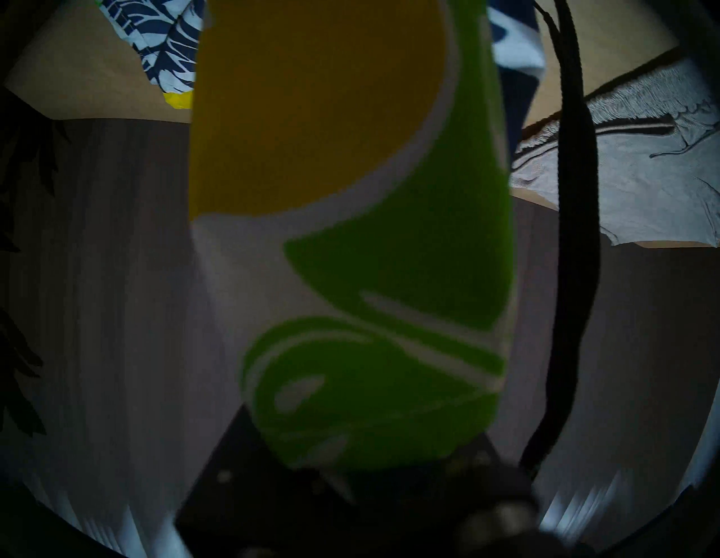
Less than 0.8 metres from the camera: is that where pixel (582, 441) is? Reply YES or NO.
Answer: NO
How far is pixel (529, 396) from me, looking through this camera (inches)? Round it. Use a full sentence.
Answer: Along the camera's viewing axis, pixel (529, 396) is 42 inches out.
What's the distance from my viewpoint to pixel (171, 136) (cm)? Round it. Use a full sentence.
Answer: The distance from the camera to pixel (171, 136) is 73 centimetres.
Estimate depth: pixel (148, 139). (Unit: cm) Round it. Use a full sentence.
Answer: In this image, the depth of pixel (148, 139) is roughly 72 centimetres.
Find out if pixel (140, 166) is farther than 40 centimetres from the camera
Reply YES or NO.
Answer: YES
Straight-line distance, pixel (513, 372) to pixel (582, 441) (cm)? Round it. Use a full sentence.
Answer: Pixel (513, 372) and pixel (582, 441) are 77 centimetres apart.
